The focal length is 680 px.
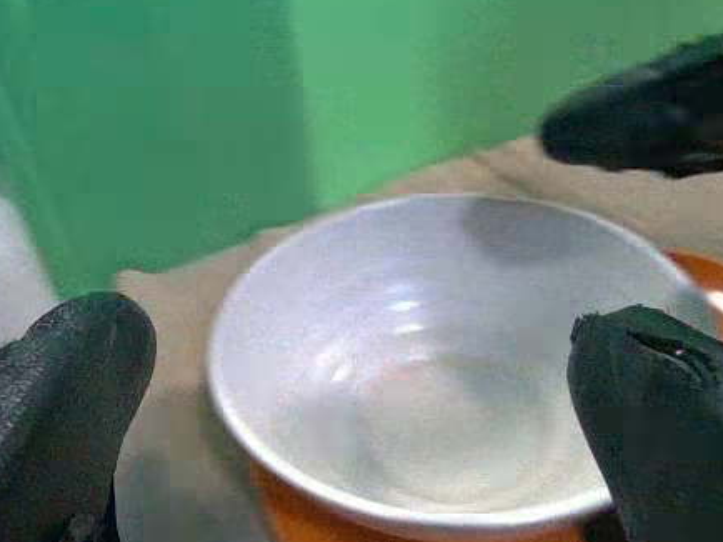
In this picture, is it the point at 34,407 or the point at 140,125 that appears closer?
the point at 34,407

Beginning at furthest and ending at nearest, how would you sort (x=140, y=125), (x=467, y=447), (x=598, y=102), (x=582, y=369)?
(x=140, y=125) > (x=467, y=447) > (x=598, y=102) > (x=582, y=369)

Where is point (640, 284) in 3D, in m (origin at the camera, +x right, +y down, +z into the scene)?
(0.097, 0.005, 0.246)

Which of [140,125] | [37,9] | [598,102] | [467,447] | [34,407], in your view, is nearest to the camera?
[34,407]

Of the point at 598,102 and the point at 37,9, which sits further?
the point at 37,9

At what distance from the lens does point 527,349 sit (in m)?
0.275

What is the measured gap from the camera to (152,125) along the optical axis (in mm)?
358

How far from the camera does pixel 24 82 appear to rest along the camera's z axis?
12.38 inches

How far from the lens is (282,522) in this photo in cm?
23.7

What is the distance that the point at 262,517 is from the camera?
248 millimetres

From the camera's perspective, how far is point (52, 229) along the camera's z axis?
355 mm

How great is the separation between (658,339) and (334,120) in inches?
13.67

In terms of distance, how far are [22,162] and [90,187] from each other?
37mm

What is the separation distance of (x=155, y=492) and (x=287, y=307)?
89mm

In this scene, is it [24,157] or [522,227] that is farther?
[24,157]

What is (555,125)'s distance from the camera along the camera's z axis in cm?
22.9

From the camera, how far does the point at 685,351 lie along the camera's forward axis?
0.082 m

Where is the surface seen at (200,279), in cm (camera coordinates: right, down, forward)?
(-9.4, 0.5, 39.2)

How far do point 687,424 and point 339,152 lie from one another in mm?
368

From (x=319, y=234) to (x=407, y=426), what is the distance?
8.4 centimetres

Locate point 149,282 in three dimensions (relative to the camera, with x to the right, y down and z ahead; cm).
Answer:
(-12.4, 0.7, 38.8)

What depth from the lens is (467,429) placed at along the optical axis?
263 mm

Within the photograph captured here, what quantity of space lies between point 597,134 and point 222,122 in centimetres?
22.4
